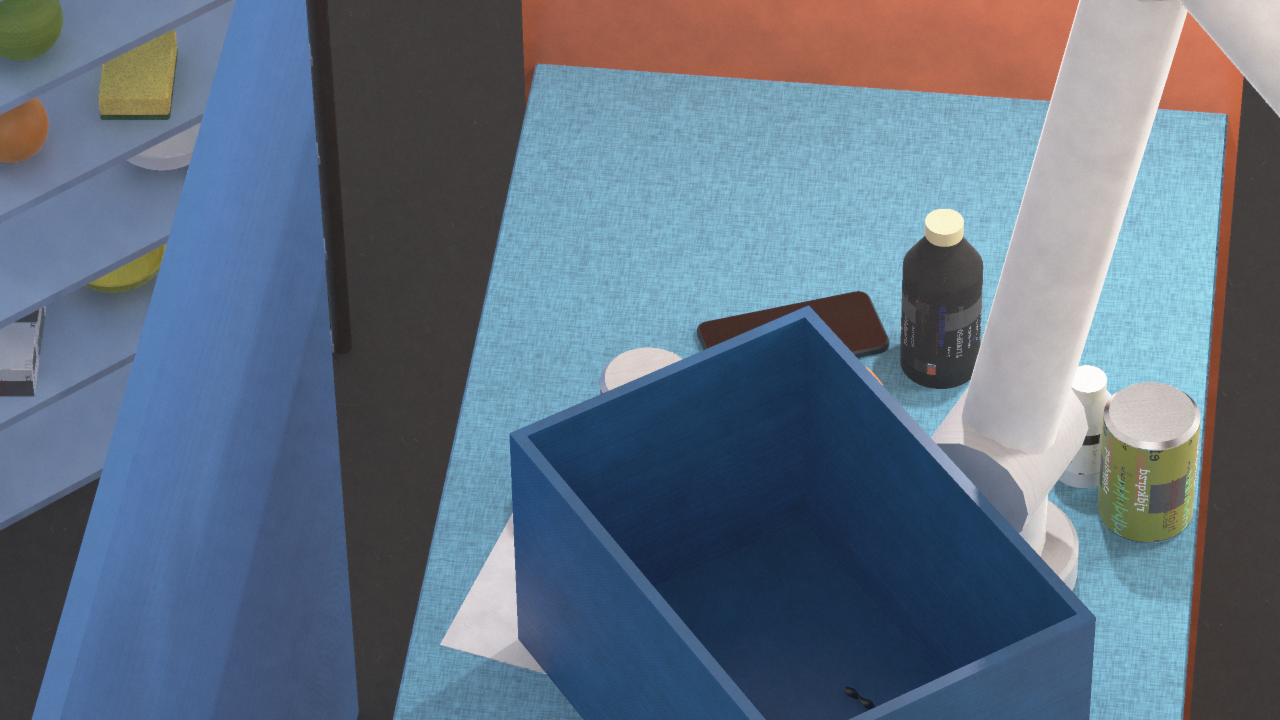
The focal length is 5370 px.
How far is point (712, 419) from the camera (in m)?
4.040
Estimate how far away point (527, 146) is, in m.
4.503
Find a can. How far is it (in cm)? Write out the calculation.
Pixel: (1148, 462)
Edge pixels: (1143, 542), (1154, 382)
Size in pixels = √((1154 - 1143)² + (542 - 382)²) = 160 px
Real size ≈ 12.6 cm
Distance = focal length · real size / size in pixels = 5370 · 12.6 / 160 = 422.9 cm
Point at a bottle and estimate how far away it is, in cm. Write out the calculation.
Pixel: (941, 304)
Edge pixels: (902, 297), (981, 300)
Size in pixels = √((981 - 902)² + (300 - 297)²) = 79 px
Real size ≈ 6.2 cm
Distance = focal length · real size / size in pixels = 5370 · 6.2 / 79 = 421.4 cm
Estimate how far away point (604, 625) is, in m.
3.914
